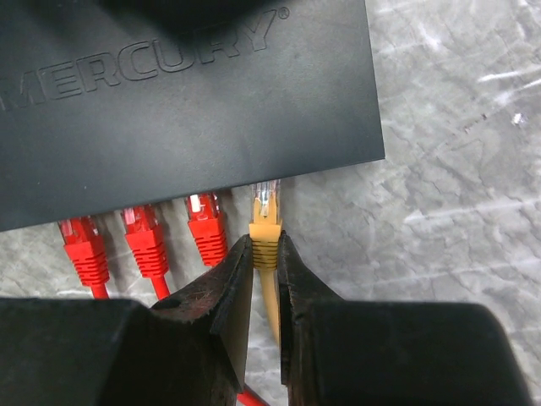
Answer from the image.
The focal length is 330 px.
Q: What's the distance to the spot at (176, 274) from the camera position in inches?
A: roughly 6 inches
Q: I wonder if the switch box at (186, 110) is further away from the camera than the table at (456, 169).
A: no
Q: the depth at the yellow boot at (264, 241) in inches?
A: roughly 5 inches
Q: How much distance separates the camera from the spot at (497, 209) in inches?
A: roughly 6 inches
Q: Taking the spot at (24, 317) as the closer one, how much farther is the spot at (140, 66) in inches?
A: roughly 3 inches
Q: What's the range from the camera to the spot at (429, 67) in inches?
A: roughly 5 inches
Q: is the spot at (472, 166) further away than 3 inches from cam
A: yes
Q: How far away from the viewer does the spot at (360, 232) sit in inches?
A: roughly 6 inches
